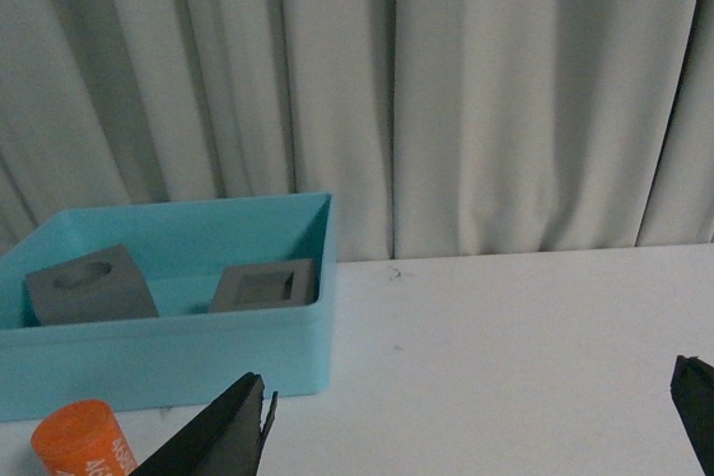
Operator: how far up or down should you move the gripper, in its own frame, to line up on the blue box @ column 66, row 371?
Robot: Down: 22.0 centimetres.
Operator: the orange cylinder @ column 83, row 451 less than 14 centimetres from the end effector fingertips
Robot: No.
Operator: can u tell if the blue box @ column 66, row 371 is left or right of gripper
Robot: Left.
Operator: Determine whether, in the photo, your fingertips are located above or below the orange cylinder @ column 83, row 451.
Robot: Above.
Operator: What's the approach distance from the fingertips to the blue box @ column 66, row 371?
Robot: Approx. 24.3 centimetres.
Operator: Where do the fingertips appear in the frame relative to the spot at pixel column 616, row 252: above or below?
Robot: Below.
